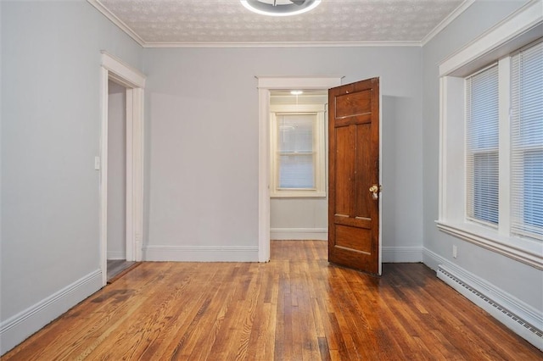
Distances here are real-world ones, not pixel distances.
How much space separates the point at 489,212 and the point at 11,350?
387 centimetres

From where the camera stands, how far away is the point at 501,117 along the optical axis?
2.65 metres

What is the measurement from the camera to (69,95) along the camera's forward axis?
8.66ft

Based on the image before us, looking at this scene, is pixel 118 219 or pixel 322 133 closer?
pixel 118 219

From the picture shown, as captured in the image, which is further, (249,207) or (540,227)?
(249,207)

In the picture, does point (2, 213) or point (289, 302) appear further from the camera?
point (289, 302)

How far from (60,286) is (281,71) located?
10.6 feet

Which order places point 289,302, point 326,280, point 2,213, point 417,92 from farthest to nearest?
1. point 417,92
2. point 326,280
3. point 289,302
4. point 2,213

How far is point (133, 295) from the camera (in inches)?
114

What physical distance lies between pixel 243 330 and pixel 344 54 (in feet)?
11.1

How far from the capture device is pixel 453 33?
3.19 m

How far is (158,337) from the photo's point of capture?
215 cm

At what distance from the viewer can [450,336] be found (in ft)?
7.09

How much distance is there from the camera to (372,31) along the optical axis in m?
3.62

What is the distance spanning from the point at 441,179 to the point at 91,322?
3561 mm

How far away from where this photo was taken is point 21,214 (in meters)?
2.13

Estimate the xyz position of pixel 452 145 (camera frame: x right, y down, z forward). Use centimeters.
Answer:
(191, -37, 332)

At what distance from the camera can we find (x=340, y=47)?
3.95 meters

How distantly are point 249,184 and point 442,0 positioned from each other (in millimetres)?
2764

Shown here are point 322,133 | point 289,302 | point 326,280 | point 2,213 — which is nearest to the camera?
point 2,213

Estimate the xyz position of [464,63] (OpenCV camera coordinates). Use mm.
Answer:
(1826, -1112, 2975)

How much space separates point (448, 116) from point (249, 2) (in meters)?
2.33

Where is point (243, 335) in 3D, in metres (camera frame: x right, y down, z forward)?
(-0.19, 1.07, 2.18)
